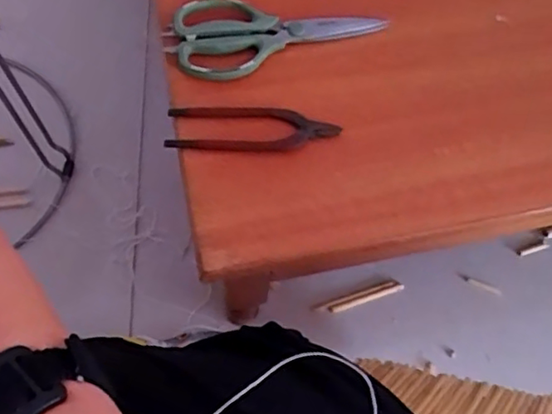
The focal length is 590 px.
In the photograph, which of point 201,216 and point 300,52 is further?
point 300,52

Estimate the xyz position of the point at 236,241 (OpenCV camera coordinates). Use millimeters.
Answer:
(-33, 29, 497)

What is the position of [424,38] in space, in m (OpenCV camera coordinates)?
(0.158, -0.179, 0.630)

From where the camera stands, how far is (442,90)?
573 mm

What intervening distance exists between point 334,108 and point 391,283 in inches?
10.08

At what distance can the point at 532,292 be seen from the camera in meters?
0.740

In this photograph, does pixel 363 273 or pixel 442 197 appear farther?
pixel 363 273

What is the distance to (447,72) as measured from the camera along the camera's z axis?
1.915 ft

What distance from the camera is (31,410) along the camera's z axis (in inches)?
8.92

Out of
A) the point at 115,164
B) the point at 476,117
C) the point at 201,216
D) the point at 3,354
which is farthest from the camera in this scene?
the point at 115,164

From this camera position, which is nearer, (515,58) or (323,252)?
(323,252)

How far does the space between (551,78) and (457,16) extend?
0.383 feet

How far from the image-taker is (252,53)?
584mm

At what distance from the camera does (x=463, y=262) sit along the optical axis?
73.7 centimetres

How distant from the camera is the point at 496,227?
531mm

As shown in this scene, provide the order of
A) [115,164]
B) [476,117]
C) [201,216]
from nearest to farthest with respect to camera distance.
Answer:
[201,216] < [476,117] < [115,164]

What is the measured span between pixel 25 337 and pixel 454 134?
42.5cm

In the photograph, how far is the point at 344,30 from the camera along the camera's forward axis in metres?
0.611

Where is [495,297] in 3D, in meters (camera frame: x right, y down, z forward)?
(0.273, 0.113, 0.731)

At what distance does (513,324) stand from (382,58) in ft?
1.193

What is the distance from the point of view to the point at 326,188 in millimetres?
525

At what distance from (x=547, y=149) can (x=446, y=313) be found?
0.810 feet

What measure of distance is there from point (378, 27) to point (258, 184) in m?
0.227
